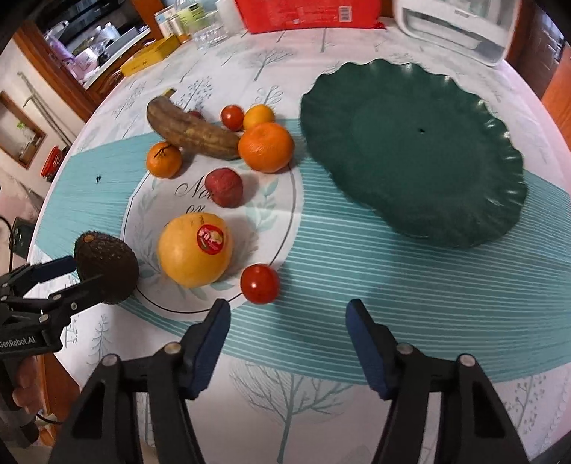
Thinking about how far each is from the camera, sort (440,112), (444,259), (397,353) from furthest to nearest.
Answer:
(440,112), (444,259), (397,353)

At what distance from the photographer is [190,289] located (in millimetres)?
174

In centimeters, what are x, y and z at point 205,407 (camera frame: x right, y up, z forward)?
(-6.5, -13.8, 13.5)

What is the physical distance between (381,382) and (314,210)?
0.450 ft

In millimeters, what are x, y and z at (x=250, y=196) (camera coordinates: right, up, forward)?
(-30, 31, 195)

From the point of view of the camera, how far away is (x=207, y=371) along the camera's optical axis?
7.4cm

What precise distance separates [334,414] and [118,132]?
1.621 feet

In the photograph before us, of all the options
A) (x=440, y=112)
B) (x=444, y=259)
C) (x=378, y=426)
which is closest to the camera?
(x=378, y=426)

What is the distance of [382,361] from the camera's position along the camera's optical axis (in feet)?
0.215

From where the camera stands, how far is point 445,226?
0.135m

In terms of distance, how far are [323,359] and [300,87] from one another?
287mm

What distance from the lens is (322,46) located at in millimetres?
289

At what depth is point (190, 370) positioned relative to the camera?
0.208ft

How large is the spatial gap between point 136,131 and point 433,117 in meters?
0.412

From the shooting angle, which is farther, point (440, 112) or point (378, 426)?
point (440, 112)

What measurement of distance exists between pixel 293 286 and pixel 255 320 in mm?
37

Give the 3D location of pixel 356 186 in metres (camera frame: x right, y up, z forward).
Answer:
(0.050, 0.033, 0.156)

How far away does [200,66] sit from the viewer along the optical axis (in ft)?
1.091

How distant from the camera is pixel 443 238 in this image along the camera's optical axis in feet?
0.414

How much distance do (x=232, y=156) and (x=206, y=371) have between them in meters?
0.183

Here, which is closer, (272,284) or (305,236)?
(272,284)

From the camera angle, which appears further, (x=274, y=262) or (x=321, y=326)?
(x=274, y=262)

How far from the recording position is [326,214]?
17.7 centimetres
